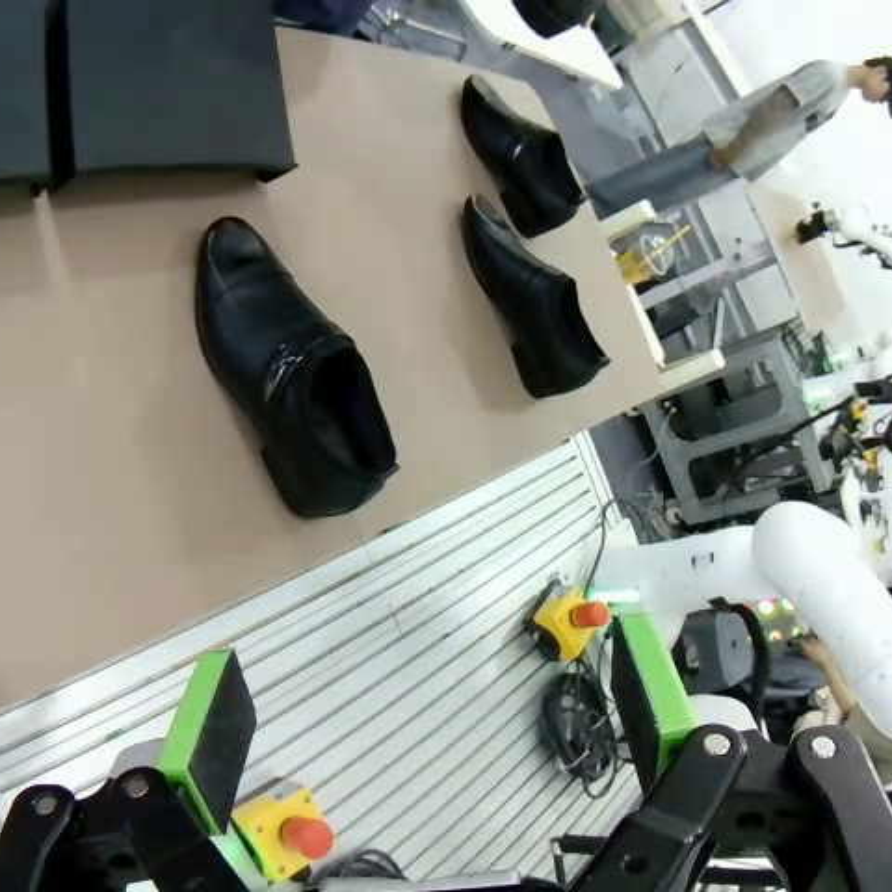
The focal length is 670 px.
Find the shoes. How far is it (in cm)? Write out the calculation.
Pixel: (294, 372)
Edges: (230, 395), (344, 332)
Apparent size = sqrt((344 - 230)**2 + (395 - 332)**2) = 130 px
Actual size ~ 10.5 cm
Distance = focal length * actual size / apparent size = 670 * 10.5 / 130 = 54.1 cm
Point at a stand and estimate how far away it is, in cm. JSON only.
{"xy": [166, 84], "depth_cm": 46.8}
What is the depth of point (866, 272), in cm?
293.6
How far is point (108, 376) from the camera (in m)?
0.472
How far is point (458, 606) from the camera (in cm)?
83.5
